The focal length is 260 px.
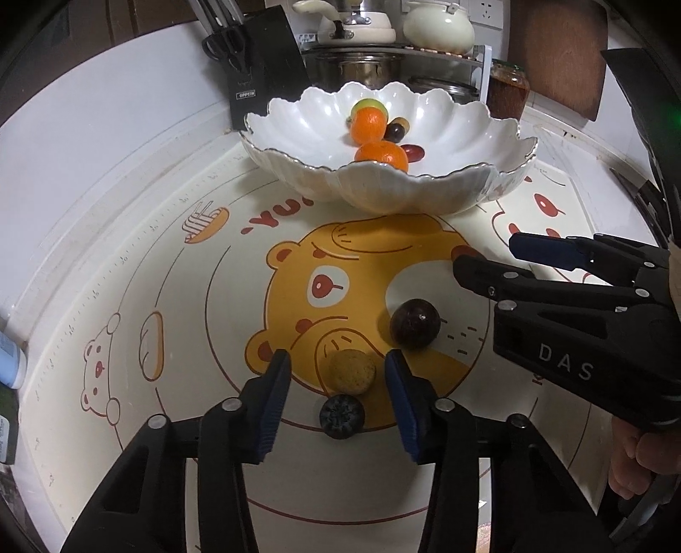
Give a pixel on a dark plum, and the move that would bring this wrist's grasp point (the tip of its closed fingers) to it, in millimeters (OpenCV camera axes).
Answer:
[414, 324], offset (38, -17, -5)

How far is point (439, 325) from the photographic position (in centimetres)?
13.1

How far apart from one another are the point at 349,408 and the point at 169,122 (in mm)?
465

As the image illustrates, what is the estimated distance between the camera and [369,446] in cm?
11.0

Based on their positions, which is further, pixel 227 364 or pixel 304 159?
pixel 304 159

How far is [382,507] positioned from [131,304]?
0.231m

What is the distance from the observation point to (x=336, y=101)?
0.939 ft

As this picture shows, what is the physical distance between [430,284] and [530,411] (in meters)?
0.105

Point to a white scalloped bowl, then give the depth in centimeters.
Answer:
(490,179), 12.6 centimeters

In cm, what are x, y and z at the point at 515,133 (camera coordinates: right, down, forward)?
(18.6, -16.3, 19.1)

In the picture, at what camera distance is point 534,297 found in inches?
3.22

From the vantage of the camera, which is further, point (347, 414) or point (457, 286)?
point (457, 286)

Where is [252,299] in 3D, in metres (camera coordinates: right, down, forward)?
(-0.056, 0.007, 0.166)

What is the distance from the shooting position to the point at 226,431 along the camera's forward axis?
0.062m

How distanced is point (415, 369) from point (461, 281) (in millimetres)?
55

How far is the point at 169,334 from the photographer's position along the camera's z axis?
0.504 ft

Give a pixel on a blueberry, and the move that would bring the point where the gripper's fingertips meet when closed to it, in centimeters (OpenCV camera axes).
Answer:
(341, 416), offset (0.2, 2.2, -2.3)

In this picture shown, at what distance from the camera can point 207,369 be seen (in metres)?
0.138

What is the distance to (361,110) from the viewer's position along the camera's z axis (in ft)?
0.791

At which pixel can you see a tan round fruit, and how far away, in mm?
(352, 371), 117 mm

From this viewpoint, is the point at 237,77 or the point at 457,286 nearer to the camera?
the point at 457,286
